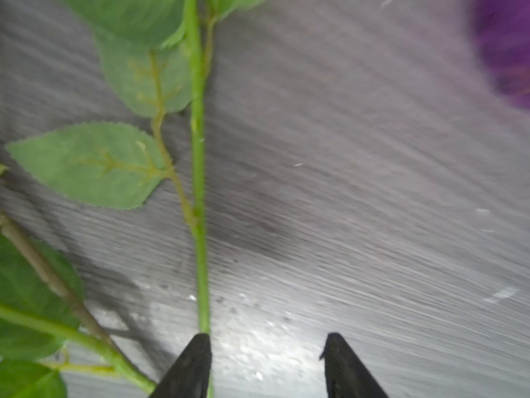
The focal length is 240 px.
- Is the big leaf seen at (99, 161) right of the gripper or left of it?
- left
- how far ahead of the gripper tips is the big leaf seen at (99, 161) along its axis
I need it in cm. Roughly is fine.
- 3 cm
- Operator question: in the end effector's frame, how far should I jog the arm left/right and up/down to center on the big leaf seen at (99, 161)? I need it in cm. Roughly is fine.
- 7 cm to the left and 6 cm up
